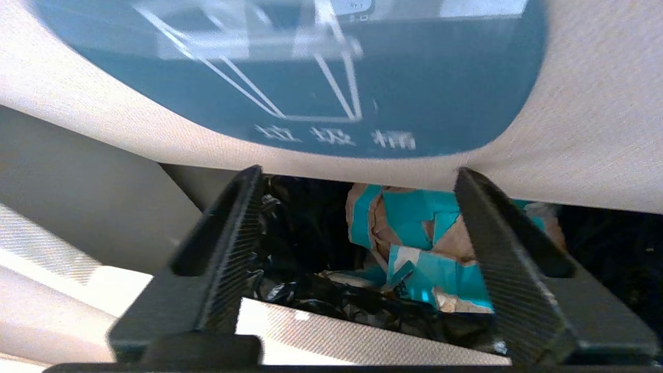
Question: What is the depth value of the spot at 476,165?
Answer: 12.0 cm

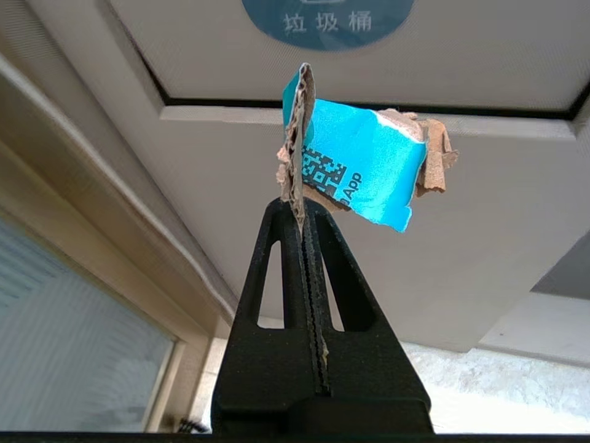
Question: What is the depth value of the spot at 395,194?
Answer: 11.1 cm

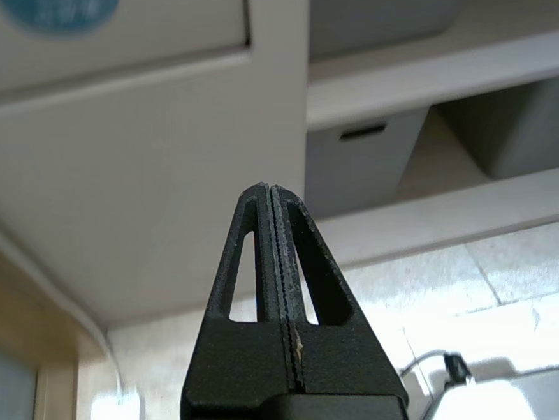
Question: What is the depth value of the spot at 294,146?
Answer: 52.0 cm

